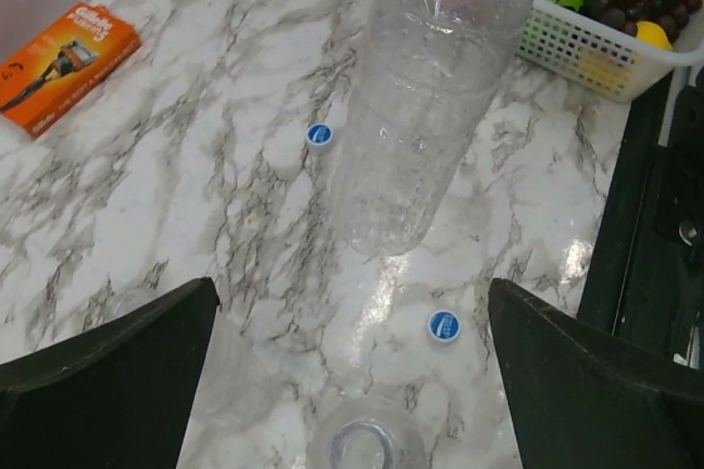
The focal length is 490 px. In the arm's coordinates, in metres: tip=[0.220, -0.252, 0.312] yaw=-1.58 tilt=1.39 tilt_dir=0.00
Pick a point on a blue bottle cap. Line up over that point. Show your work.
Blue bottle cap: at (444, 323)
Spot straight below the gripper: (379, 425)
Error right in the picture ≈ 0.058 m
Error up in the picture ≈ 0.081 m
Picture right, in the arm's axes = (cos(yaw), sin(yaw)) = (cos(-1.58), sin(-1.58)) = (-0.009, -1.000)
Picture up, in the arm's axes = (-sin(yaw), cos(yaw)) = (1.000, -0.009)
Move = error right * picture right + error up * picture up = 0.058 * (-0.009, -1.000) + 0.081 * (1.000, -0.009) = (0.080, -0.059) m
Goal = tip + move = (0.220, -0.252) + (0.080, -0.059) = (0.300, -0.311) m
Distance to move = sqrt(0.080^2 + (-0.059)^2) = 0.099 m
Lined up before the move (within 0.02 m)? 0.099 >= 0.02, so no
